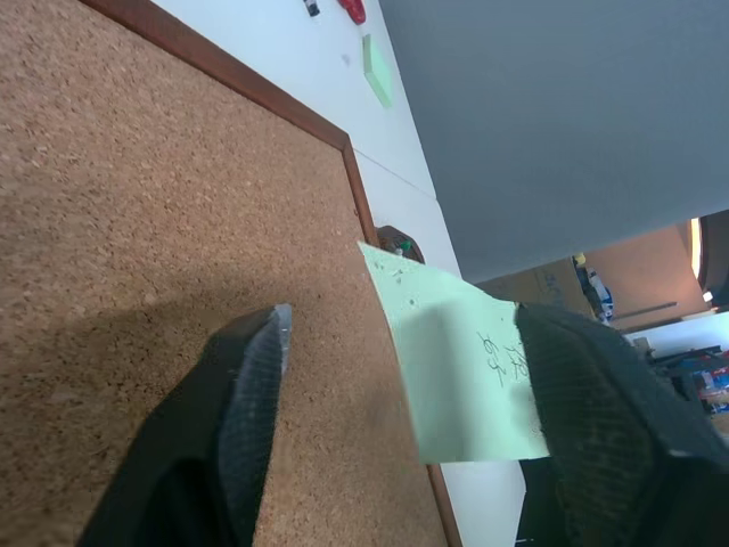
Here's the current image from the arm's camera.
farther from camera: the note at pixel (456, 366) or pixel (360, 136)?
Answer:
Pixel (360, 136).
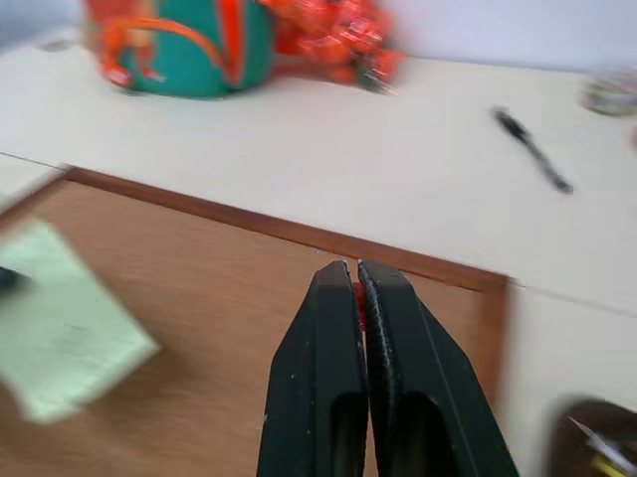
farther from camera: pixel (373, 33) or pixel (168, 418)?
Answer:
Pixel (373, 33).
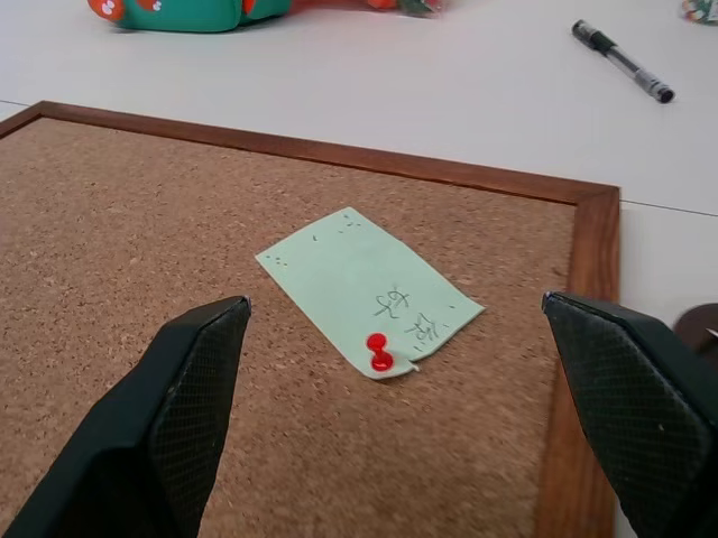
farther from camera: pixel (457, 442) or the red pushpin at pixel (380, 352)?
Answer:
The red pushpin at pixel (380, 352).
